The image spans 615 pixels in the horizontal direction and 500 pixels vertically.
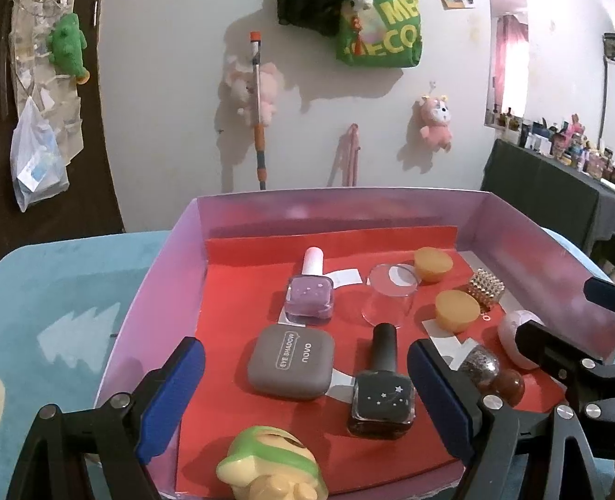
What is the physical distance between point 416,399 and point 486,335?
3.43 inches

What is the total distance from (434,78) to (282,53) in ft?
2.133

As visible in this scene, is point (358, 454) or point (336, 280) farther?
point (336, 280)

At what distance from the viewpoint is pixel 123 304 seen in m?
0.214

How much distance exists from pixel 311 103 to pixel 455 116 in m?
0.673

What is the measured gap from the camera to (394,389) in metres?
0.134

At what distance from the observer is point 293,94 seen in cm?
100.2

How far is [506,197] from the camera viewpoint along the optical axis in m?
1.134

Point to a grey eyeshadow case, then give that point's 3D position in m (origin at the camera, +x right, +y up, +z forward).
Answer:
(291, 366), at (-0.009, -0.065, 0.151)

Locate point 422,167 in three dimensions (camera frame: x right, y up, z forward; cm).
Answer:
(53.4, 39.0, 122.7)

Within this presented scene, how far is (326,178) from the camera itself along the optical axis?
1.207 meters

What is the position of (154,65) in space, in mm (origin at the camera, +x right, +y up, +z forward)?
(-597, 742, 842)

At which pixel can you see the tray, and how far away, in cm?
(154, 288), 14.2 cm

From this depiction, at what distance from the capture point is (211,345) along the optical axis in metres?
0.182

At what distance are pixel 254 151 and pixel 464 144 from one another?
99.1 cm

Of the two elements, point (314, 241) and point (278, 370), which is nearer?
point (278, 370)

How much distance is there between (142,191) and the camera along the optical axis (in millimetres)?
1115

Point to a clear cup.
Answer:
(388,299)

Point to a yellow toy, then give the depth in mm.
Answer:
[272, 471], 78 mm

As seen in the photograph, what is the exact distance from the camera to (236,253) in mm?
254

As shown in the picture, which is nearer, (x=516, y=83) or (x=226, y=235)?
(x=226, y=235)

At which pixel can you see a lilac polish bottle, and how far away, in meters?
(310, 290), 0.207 meters

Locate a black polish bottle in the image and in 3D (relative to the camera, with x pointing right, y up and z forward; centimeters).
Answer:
(382, 392), at (4.0, -7.4, 13.3)
